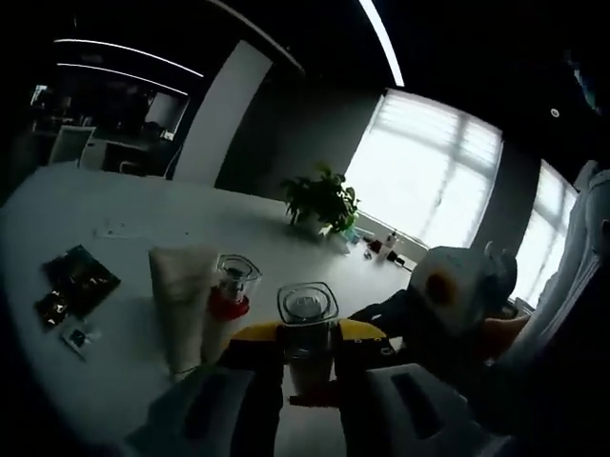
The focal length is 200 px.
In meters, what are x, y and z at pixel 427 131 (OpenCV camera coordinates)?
(1.464, -1.200, 1.977)

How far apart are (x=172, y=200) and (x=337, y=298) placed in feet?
2.233

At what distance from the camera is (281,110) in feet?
9.941

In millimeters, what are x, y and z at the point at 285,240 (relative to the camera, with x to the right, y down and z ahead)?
(-94, 46, 796)

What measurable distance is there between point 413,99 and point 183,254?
299.1 cm

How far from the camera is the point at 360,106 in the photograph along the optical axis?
2.369 metres

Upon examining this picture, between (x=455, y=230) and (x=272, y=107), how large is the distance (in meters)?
3.469

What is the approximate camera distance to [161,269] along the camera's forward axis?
0.338 feet

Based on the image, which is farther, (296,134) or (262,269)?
(296,134)

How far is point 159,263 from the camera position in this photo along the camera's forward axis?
0.332 feet

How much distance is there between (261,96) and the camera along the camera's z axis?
3.319 metres

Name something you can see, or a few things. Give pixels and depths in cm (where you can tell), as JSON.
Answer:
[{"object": "red collar", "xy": [227, 306], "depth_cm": 16.4}, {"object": "tall clear bottle", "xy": [307, 333]}, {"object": "potted plant", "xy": [322, 202], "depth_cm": 94.3}, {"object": "white table", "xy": [114, 205]}, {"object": "pale tube", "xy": [180, 300], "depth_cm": 12.2}]

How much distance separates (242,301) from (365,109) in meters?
2.875

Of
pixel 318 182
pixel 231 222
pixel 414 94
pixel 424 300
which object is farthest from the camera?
pixel 414 94

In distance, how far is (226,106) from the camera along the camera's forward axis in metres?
2.309

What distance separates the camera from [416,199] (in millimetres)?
2071

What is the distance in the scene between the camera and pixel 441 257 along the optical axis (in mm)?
124

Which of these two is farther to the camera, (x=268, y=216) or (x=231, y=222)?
(x=268, y=216)
